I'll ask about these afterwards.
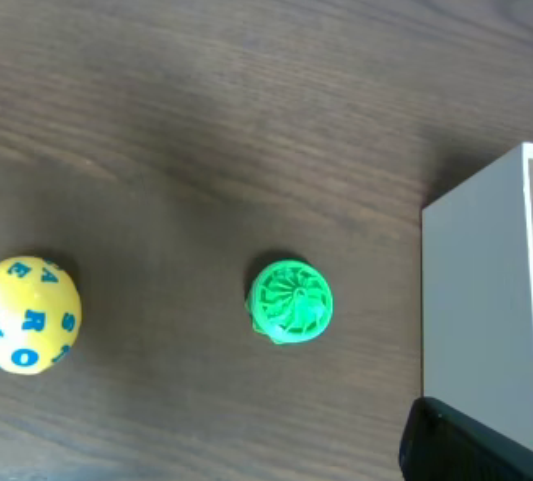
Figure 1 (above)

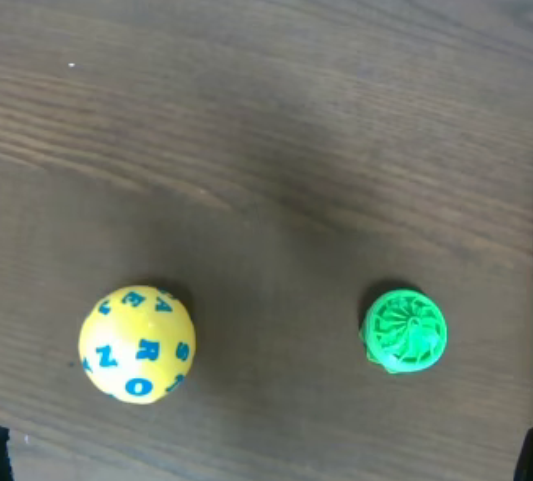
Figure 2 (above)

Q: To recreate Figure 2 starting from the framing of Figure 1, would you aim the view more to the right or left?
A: Left
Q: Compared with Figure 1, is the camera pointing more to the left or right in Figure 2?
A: Left
